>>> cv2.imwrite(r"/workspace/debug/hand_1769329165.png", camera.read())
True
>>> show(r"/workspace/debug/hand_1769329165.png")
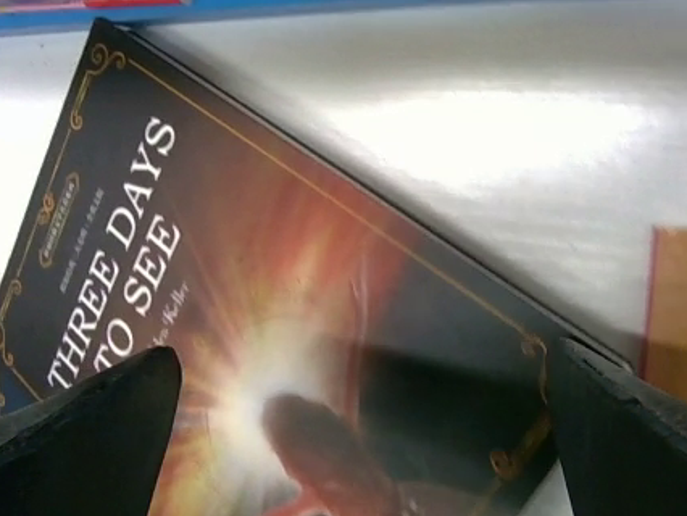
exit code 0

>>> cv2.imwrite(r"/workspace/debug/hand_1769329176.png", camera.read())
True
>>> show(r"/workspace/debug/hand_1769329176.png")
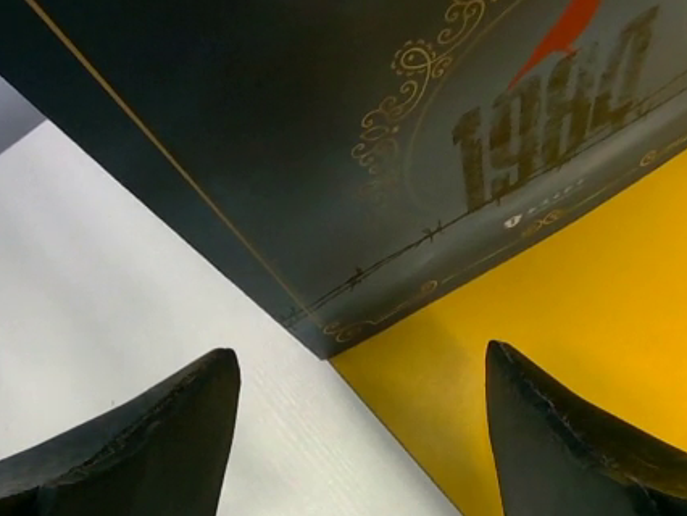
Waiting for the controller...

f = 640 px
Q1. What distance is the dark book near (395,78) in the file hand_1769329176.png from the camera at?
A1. I'd estimate 0.099 m.

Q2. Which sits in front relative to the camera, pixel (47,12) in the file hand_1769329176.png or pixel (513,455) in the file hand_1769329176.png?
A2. Closer: pixel (47,12) in the file hand_1769329176.png

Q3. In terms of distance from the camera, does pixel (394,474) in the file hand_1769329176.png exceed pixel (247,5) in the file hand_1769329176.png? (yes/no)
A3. Yes.

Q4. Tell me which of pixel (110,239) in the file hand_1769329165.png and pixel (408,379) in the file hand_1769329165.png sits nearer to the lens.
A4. That would be pixel (408,379) in the file hand_1769329165.png.

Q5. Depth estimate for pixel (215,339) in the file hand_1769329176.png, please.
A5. It's roughly 0.486 m from the lens.

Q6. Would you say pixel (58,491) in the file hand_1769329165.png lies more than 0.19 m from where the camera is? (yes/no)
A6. No.

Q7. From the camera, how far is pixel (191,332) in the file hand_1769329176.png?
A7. 0.491 m, roughly.

